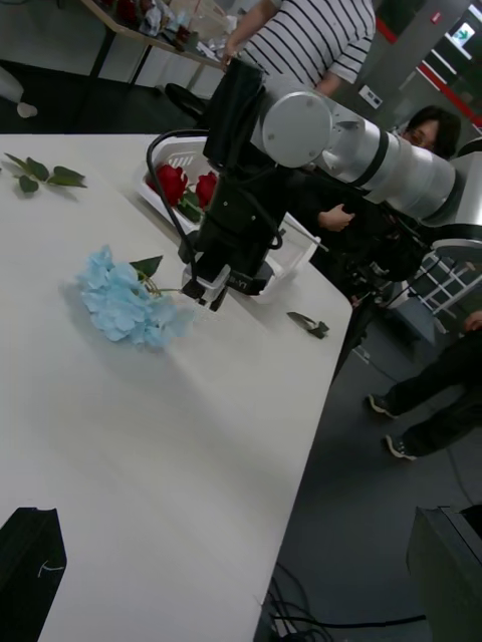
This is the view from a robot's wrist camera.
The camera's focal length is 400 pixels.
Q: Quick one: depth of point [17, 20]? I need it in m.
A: 2.19 metres
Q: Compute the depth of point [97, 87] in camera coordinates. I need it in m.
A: 2.92 metres
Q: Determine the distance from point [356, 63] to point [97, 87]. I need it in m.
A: 2.08 metres
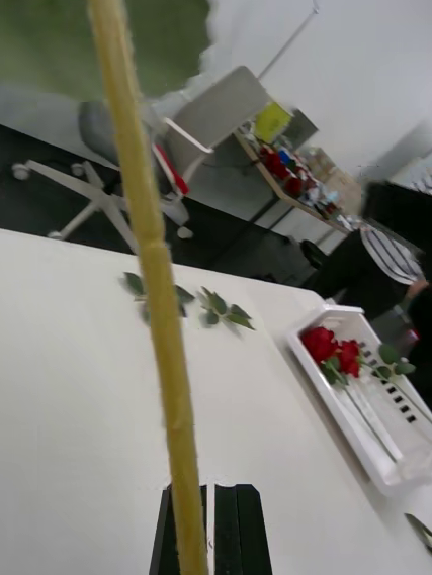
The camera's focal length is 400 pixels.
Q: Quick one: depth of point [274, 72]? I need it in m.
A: 2.38 metres
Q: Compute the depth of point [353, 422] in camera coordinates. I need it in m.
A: 0.83 metres
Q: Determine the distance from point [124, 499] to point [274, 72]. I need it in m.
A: 2.53 metres
